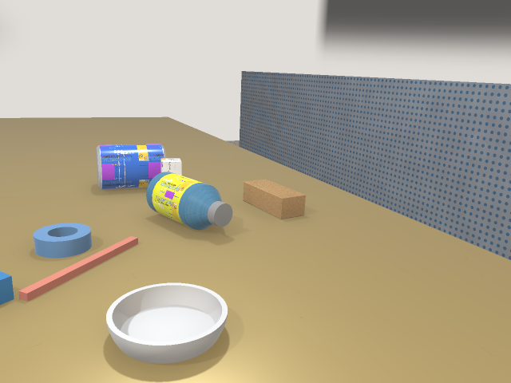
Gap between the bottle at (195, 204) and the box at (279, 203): 8.7 centimeters
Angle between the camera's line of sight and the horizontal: 15 degrees
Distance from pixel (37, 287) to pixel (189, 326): 15.0 centimeters
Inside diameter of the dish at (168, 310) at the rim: 8.4 centimeters
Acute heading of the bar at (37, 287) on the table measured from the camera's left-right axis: 67 degrees
